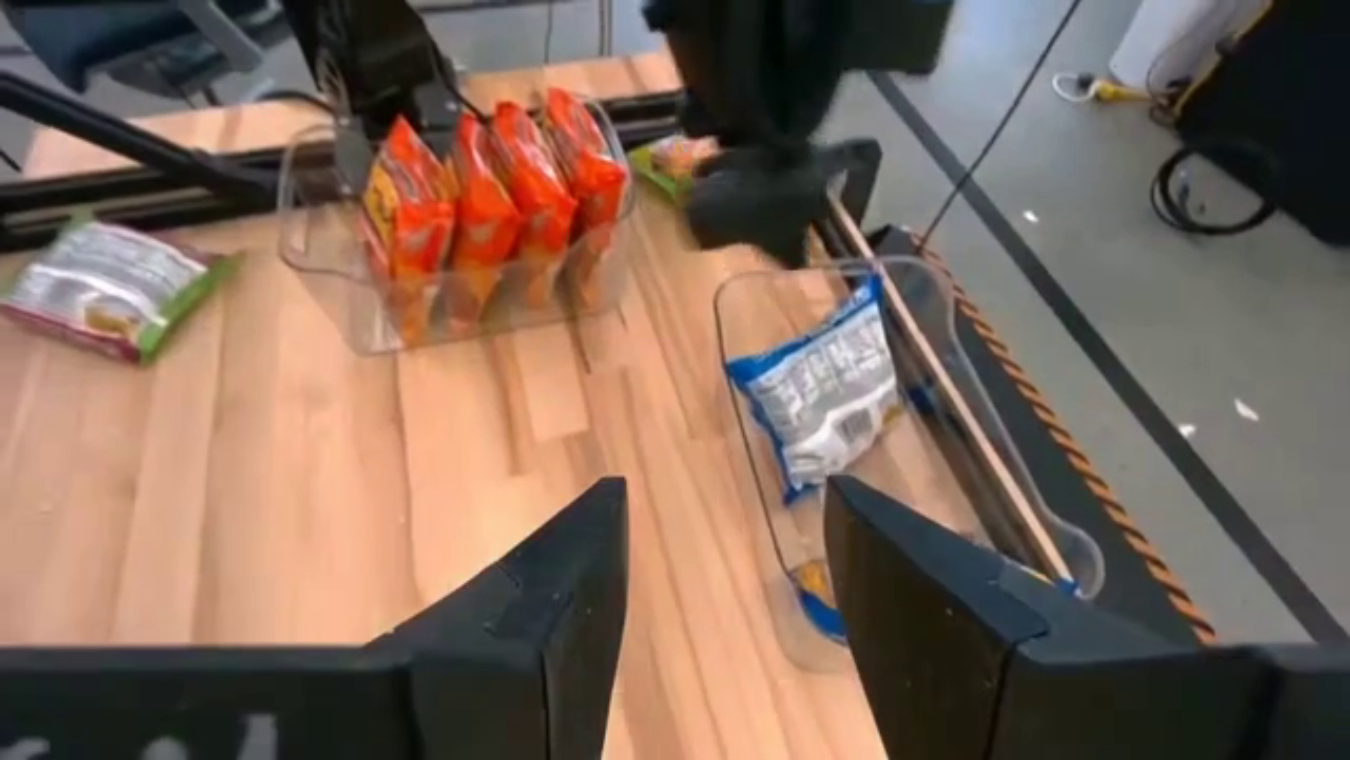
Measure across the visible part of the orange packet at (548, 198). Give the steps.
Physical span ≈ 4.0 cm
Opposite edges: (518, 205), (570, 194)
Span in the image = √((570 - 518)² + (205 - 194)²) = 53 px
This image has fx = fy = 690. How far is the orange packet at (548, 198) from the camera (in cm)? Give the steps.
Distance from the camera = focal length · physical span / span in the image = 690 · 4.0 / 53 = 52.1 cm
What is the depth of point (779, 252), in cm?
26.6
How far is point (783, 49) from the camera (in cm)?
26.9
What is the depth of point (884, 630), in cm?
8.4
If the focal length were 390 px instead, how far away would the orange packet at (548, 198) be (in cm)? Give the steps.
Distance from the camera = focal length · physical span / span in the image = 390 · 4.0 / 53 = 29.4 cm
